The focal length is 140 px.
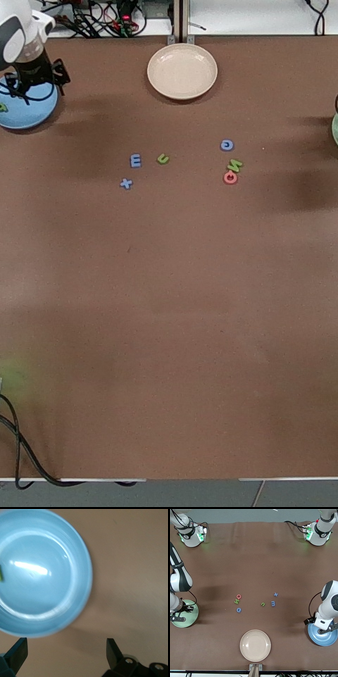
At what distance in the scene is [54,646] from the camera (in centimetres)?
24.0

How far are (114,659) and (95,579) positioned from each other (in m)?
0.141

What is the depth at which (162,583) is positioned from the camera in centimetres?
24.0

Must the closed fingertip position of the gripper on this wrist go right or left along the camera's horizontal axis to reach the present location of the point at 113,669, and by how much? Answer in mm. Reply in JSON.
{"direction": "right", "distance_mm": 41}

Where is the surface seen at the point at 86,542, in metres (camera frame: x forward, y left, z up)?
(0.228, -0.004, 0.085)

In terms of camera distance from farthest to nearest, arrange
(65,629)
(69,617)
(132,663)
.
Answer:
(65,629) > (69,617) > (132,663)

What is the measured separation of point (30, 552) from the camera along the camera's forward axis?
221 mm

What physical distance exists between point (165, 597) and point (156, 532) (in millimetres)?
110

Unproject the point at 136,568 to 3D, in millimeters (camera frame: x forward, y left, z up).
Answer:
(236, -88, 41)

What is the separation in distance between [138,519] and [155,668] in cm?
22.2

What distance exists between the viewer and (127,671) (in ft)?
0.305

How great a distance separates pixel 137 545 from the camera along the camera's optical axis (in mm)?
233

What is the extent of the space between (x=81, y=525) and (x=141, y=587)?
146 millimetres

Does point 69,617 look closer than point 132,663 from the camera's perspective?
No

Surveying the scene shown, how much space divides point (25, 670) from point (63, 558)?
0.214m

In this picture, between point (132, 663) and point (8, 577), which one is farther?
point (8, 577)

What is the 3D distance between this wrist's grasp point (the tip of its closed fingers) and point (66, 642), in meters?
0.083

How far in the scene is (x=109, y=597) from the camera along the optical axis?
237 mm

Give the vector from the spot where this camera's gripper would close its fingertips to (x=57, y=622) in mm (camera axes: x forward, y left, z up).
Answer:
(57, 23, 16)

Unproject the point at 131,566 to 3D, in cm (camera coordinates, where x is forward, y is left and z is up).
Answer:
(23.5, -8.0, 4.5)

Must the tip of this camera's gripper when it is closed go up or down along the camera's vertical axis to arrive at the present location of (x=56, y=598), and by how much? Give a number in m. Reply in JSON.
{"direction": "up", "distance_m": 0.055}

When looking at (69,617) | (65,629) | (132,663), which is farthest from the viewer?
(65,629)

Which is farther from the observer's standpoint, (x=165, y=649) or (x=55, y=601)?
(x=165, y=649)

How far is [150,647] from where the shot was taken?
0.815 feet

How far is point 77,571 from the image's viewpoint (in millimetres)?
221

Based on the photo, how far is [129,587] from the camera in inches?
9.36

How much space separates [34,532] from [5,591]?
11.0cm
